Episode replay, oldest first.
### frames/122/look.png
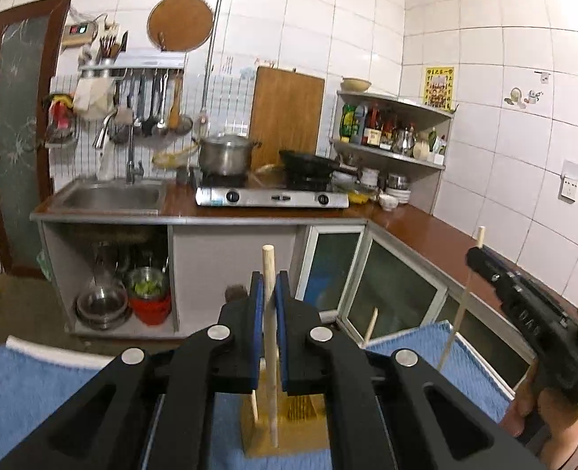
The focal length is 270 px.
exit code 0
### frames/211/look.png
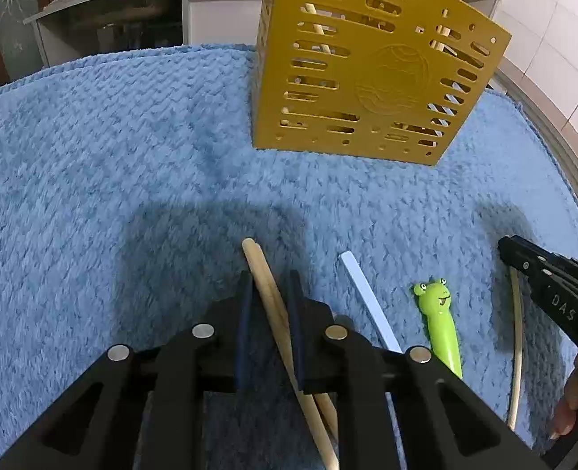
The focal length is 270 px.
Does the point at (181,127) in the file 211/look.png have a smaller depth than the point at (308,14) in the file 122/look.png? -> Yes
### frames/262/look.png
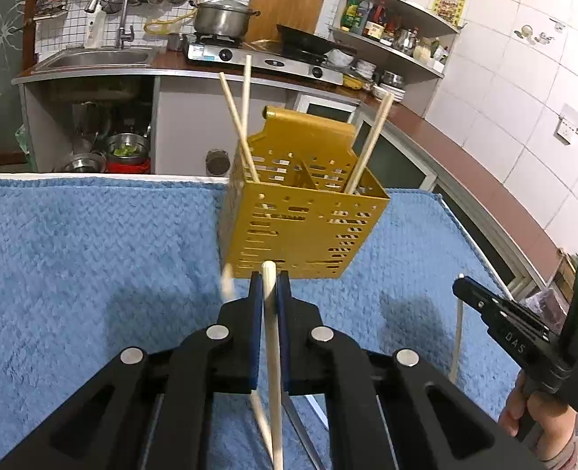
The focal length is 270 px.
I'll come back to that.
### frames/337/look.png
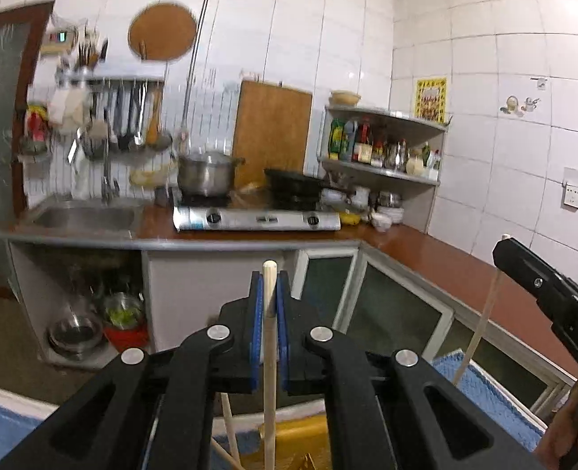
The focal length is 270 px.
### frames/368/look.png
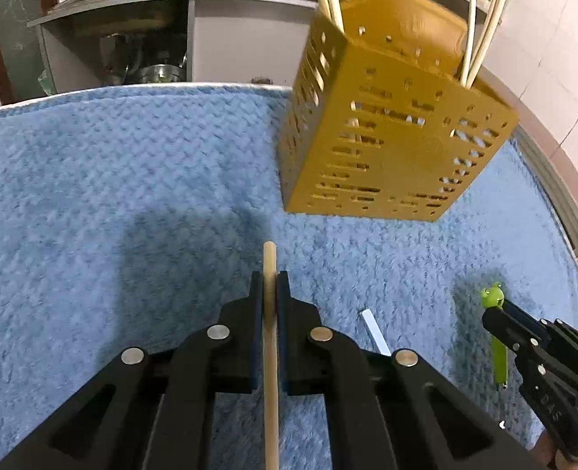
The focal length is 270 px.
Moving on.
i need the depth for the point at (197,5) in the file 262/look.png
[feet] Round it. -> 3 ft
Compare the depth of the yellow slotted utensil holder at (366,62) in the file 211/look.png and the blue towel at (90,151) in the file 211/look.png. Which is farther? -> The blue towel
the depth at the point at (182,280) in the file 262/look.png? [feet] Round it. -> 1 ft
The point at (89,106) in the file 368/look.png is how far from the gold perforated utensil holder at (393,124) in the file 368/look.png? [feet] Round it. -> 1 ft
